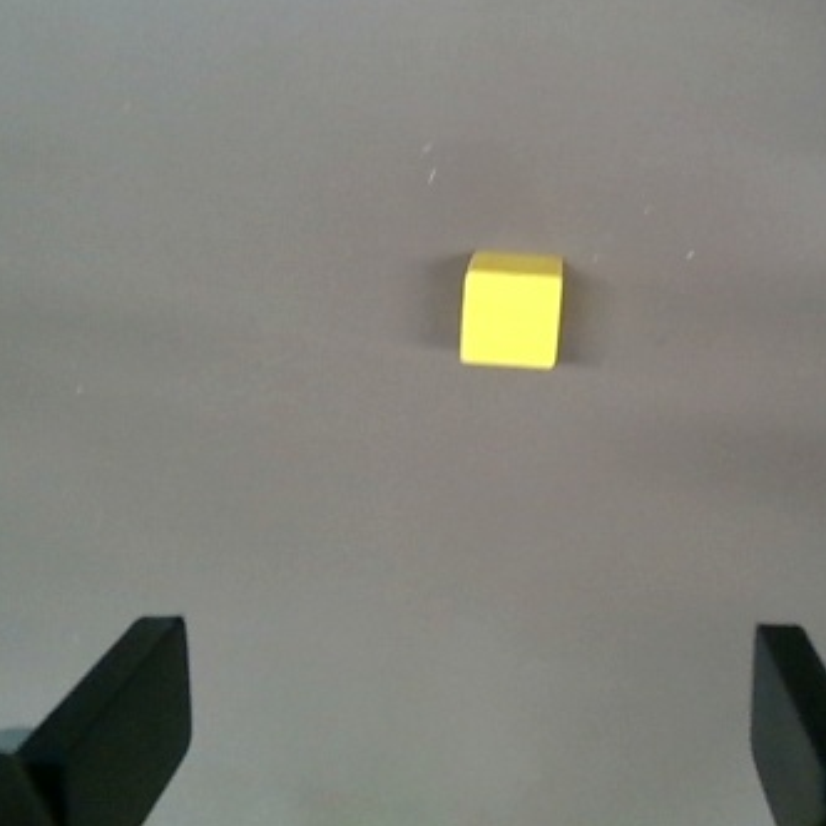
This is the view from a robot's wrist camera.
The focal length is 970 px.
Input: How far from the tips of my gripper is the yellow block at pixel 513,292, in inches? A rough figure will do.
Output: 13 inches
